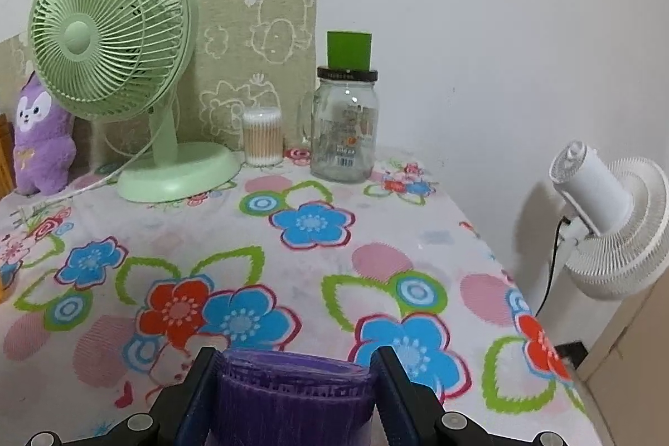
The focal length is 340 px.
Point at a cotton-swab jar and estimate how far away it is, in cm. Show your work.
Position in the image: (263, 124)
Endpoints: (242, 137), (283, 136)
Size in pixels = sqrt((283 - 242)^2 + (137 - 136)^2) = 41 px
True size ≈ 5.5 cm
Depth = focal length * true size / size in pixels = 340 * 5.5 / 41 = 45.6 cm
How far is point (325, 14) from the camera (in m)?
0.40
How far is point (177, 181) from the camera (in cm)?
39.0
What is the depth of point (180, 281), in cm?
26.9
